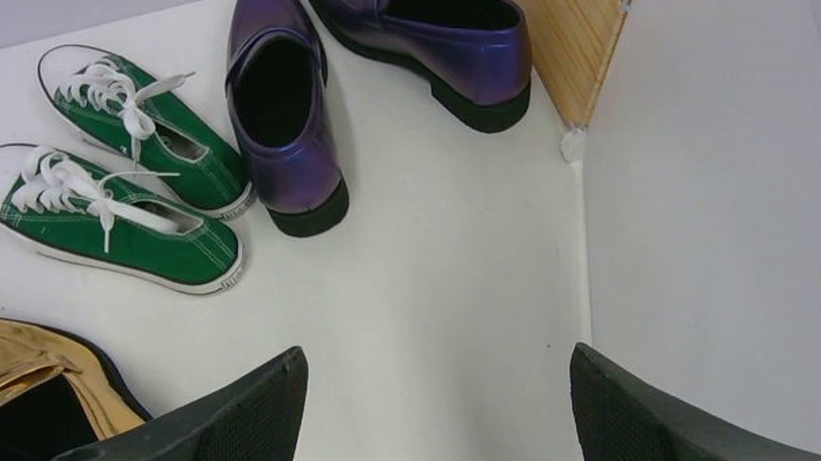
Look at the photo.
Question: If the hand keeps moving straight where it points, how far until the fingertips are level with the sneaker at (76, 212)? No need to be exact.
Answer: 24cm

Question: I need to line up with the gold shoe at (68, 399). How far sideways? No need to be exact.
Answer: Left 26cm

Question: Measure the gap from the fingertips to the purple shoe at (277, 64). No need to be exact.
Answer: 39cm

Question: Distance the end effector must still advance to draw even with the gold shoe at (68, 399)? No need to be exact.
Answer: 10cm

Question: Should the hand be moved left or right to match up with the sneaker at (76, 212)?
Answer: Left

